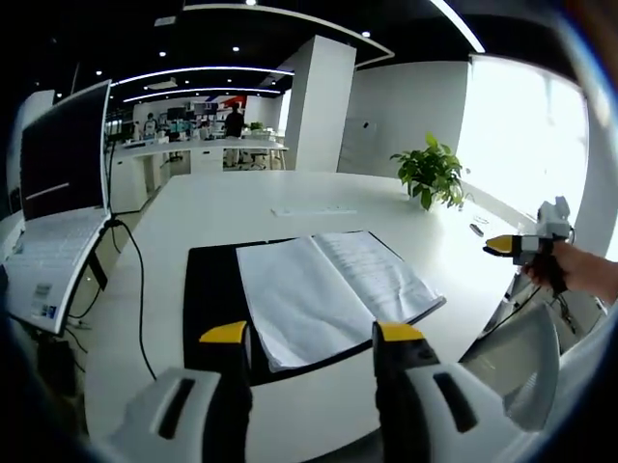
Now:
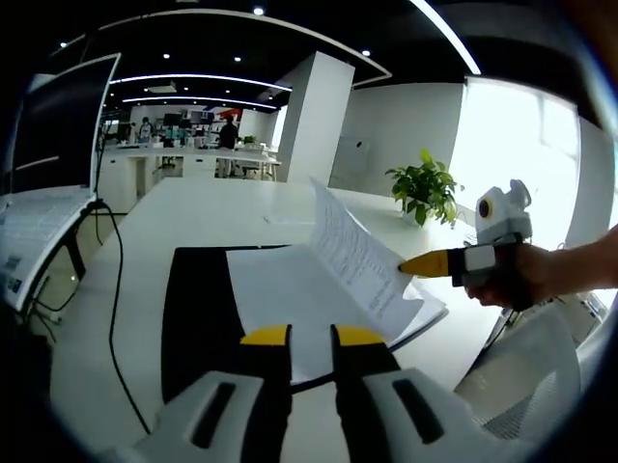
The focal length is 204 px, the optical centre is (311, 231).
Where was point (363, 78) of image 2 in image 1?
[365, 59]
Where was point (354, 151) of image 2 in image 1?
[362, 132]
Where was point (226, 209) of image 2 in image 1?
[234, 205]
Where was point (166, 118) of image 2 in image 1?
[169, 112]
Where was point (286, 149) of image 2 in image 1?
[292, 134]
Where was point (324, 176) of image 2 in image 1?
[333, 159]
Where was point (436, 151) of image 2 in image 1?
[443, 129]
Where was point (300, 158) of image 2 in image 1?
[307, 142]
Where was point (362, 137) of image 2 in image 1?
[369, 118]
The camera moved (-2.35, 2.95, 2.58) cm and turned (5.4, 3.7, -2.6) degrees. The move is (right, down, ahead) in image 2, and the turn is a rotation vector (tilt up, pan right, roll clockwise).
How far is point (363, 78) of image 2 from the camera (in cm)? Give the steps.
Match in image 1: (365, 59)
Lens distortion: too large to triangulate
Estimated depth ≈ 309.2 cm
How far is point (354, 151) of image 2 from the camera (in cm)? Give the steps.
Match in image 1: (362, 132)
Lens distortion: too large to triangulate
Estimated depth ≈ 334.7 cm
